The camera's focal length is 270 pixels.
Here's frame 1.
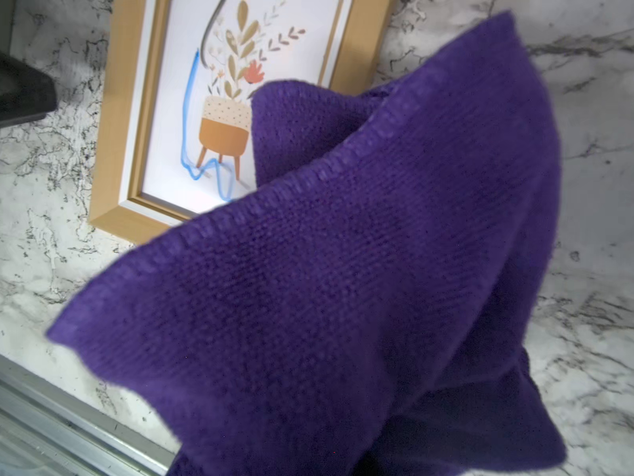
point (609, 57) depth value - 4.8in
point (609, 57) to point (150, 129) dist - 9.4in
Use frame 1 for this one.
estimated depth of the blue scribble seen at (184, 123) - 6.2in
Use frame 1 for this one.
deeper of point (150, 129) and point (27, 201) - point (27, 201)
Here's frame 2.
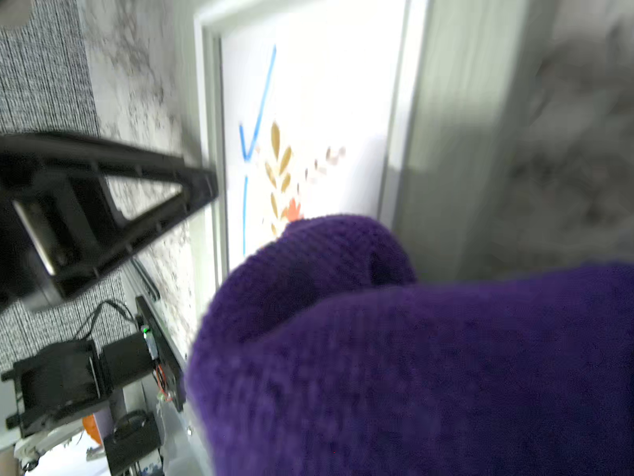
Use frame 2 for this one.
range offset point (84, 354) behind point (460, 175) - 11.3in
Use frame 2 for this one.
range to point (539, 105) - 2.0in
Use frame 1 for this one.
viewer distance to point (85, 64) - 7.1in
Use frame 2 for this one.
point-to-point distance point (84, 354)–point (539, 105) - 19.0in
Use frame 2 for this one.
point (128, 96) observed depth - 11.1in
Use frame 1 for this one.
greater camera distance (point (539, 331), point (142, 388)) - point (539, 331)
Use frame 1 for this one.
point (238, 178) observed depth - 6.2in
